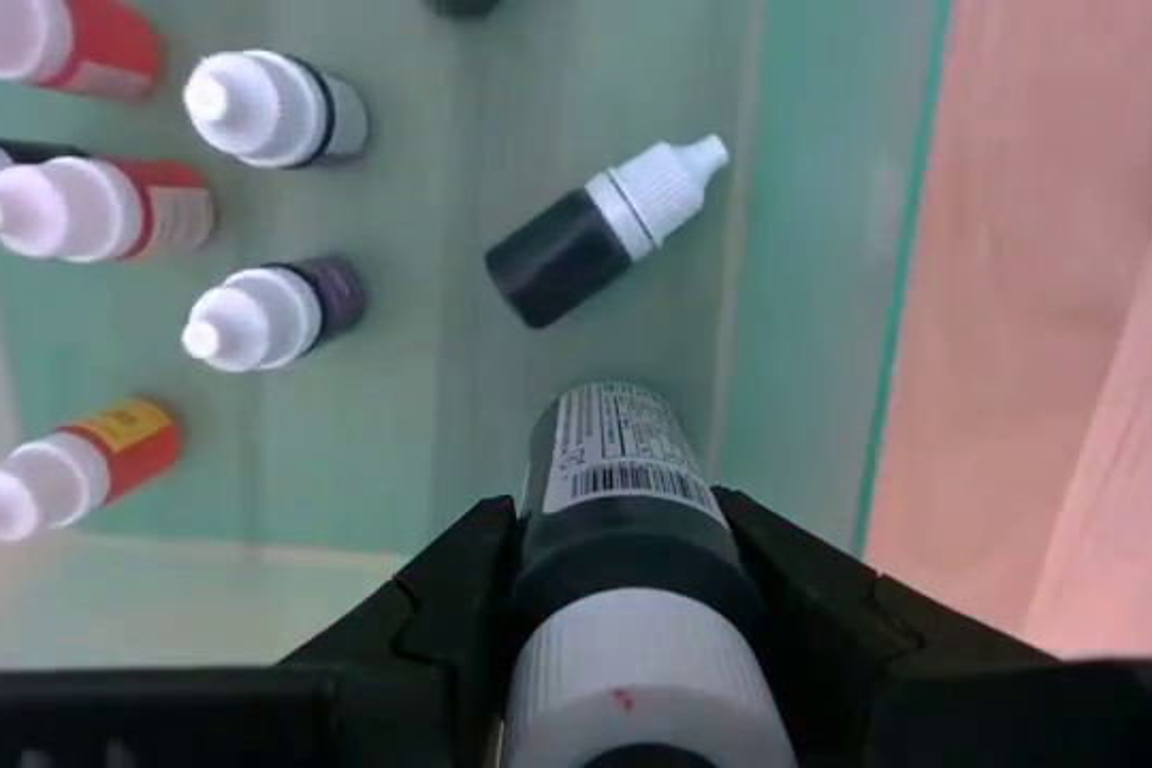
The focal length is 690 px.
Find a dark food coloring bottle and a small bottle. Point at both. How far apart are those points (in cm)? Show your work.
Dark food coloring bottle: at (280, 308), depth ~ 12.6 cm
Small bottle: at (611, 222), depth ~ 12.6 cm
Difference in the image plane ~ 6.2 cm
Depth difference = 12.6 - 12.6 = 0.0 cm
Distance = sqrt(difference in the image plane**2 + depth difference**2) = sqrt(6.2**2 + 0.0**2) = 6.2 cm
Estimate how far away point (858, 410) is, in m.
0.15
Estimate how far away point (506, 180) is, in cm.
13.9
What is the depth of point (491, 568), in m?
0.08
